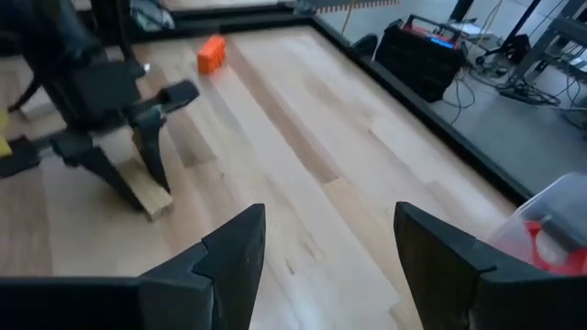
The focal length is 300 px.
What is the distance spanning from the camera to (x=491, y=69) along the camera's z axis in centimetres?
285.0

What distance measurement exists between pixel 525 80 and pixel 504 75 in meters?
0.179

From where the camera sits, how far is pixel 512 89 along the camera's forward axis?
2.604m

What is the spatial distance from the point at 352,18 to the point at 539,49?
1.677 m

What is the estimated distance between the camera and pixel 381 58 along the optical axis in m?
2.162

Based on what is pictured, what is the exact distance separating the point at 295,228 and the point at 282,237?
1.9cm

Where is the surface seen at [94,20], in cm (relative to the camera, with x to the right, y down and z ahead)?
(-33.2, -23.9, 48.1)

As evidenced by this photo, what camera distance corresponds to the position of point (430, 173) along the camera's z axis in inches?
15.96

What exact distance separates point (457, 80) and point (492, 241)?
2.695 meters

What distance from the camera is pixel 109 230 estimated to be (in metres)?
0.282

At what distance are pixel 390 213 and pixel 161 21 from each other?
48.7 cm

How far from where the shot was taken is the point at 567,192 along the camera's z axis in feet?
1.065

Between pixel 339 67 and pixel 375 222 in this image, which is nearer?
pixel 375 222

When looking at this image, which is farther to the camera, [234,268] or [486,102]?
[486,102]

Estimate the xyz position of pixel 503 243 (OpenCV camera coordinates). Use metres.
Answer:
(0.199, 0.074, 0.284)

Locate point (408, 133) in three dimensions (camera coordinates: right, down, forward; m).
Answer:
(0.170, -0.051, 0.456)

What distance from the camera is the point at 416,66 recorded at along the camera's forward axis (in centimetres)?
208.3

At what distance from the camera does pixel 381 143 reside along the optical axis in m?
0.429

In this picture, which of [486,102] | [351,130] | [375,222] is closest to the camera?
[375,222]

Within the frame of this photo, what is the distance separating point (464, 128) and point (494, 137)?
221mm

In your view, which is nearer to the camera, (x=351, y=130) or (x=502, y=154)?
(x=351, y=130)

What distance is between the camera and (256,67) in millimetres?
511

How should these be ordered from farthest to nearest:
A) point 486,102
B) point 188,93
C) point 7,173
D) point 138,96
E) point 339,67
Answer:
1. point 486,102
2. point 339,67
3. point 188,93
4. point 138,96
5. point 7,173
